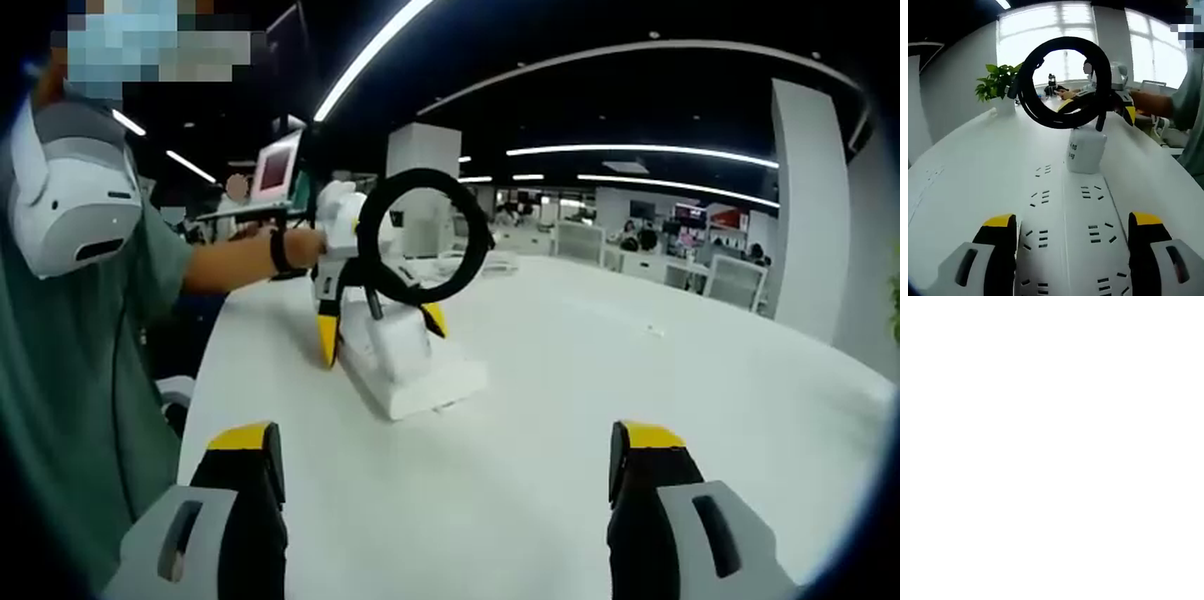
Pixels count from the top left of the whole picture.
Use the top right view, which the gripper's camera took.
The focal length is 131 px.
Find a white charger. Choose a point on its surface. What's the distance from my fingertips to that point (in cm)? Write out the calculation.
Where the fingertips would meet: at (1066, 205), depth ~ 12.4 cm
White charger: at (1085, 152), depth ~ 13.8 cm
Ahead = object depth - fingertip depth = 13.8 - 12.4 = 1.4 cm
Right of the fingertips ~ 2.1 cm
Down from the fingertips ~ -5.4 cm
Distance = sqrt(ahead**2 + right**2 + down**2) = sqrt(1.4**2 + 2.1**2 + (-5.4)**2) = 6.0 cm
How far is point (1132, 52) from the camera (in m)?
1.63
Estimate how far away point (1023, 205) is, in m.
0.15
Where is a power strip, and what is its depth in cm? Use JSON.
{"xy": [1069, 228], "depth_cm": 9.4}
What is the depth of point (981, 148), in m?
0.32
